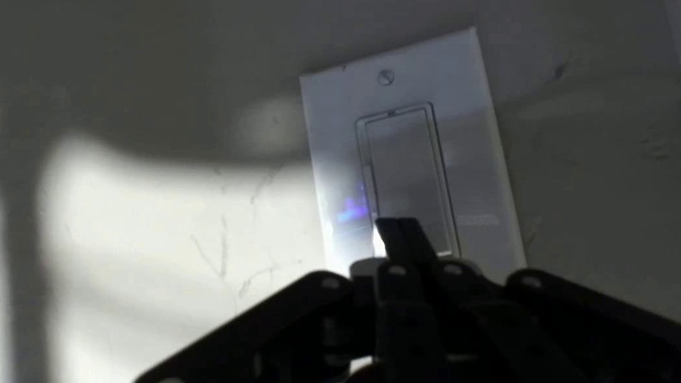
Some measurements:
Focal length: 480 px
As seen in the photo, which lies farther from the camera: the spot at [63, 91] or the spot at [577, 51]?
The spot at [63, 91].
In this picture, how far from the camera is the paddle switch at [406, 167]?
8.0 in.
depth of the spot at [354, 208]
8.2 in.
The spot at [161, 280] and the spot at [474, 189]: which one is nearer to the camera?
The spot at [474, 189].
